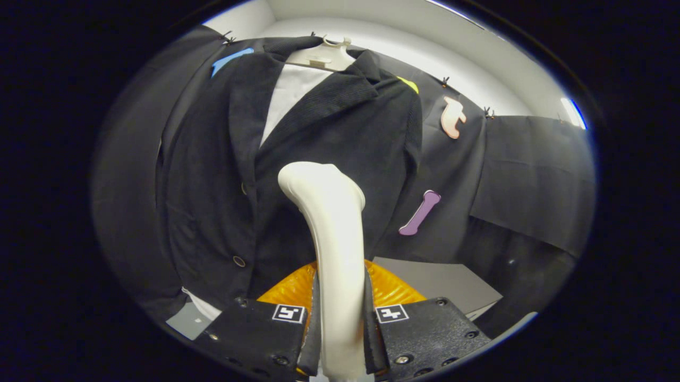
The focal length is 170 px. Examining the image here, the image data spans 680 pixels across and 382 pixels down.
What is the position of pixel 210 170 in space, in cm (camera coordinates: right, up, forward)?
(-18.3, 4.4, 18.4)

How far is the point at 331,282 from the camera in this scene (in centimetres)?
10.1

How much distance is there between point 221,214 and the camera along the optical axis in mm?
194

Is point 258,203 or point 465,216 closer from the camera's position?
point 258,203

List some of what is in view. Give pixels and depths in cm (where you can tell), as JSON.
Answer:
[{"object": "dark jacket", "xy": [319, 137], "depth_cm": 20.8}, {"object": "white panel", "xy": [289, 98], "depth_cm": 19.8}, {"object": "pale hanger", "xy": [324, 55]}, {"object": "garment steamer", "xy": [331, 233], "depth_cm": 11.4}]

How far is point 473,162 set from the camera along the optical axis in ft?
2.60

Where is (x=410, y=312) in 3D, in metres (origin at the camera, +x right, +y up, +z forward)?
(0.032, -0.062, 0.061)

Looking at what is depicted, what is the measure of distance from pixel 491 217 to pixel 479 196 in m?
0.17

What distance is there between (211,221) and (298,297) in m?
0.20

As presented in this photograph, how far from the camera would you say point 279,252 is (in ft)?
0.70

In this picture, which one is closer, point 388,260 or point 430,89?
point 388,260

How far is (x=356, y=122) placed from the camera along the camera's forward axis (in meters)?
0.22

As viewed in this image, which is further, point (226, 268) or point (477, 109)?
point (477, 109)

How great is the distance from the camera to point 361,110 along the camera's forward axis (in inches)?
8.56

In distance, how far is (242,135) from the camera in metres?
0.18

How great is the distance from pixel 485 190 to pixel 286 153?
3.263ft

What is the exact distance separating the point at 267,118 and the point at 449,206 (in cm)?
96.1

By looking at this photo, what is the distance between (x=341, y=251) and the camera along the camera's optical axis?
109mm
